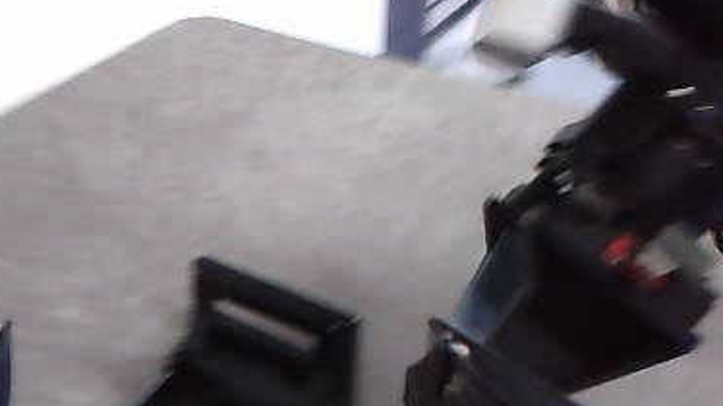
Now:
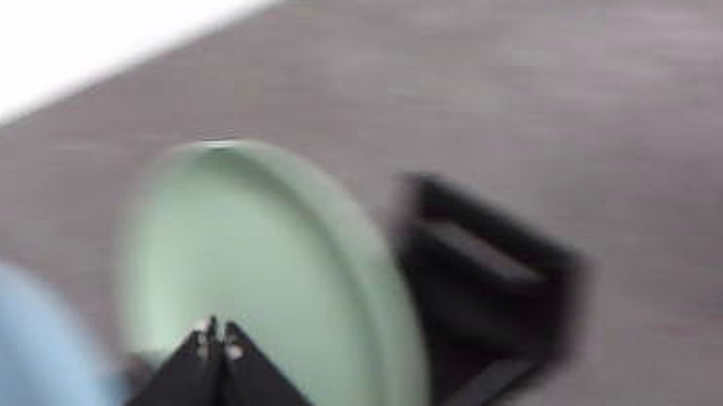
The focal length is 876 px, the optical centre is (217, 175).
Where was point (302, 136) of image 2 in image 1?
[70, 232]
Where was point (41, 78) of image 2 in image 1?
out of view
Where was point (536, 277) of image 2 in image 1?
[318, 341]
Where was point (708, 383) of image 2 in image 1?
out of view
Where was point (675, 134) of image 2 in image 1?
[400, 200]
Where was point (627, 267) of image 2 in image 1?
[384, 322]
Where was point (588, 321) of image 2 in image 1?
[362, 377]
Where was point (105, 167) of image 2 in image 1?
out of view
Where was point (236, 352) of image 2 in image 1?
on the gripper
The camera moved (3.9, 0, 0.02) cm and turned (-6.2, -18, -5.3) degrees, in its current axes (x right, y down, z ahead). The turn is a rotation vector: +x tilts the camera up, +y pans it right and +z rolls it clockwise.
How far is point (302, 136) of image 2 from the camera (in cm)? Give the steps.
Same point in image 1: (70, 232)
Lens distortion: small
With the camera's turn undone = (70, 232) rotated by (6.2, 18, 5.3) degrees = (347, 135)
Disparity in x = 347 - 302 = 45 px
Pixels from centre = 347 - 217 = 130 px
Depth = (focal length × move right - pixels from centre × move ahead) / disparity = (876 × 3.9 - 130 × 0.02) / 45 = (3416.4 - 2.6) / 45 = 3413.8 / 45 = 75.9 cm
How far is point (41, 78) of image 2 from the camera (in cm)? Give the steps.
Same point in image 1: out of view, so can't triangulate
Depth ≈ 85.1 cm
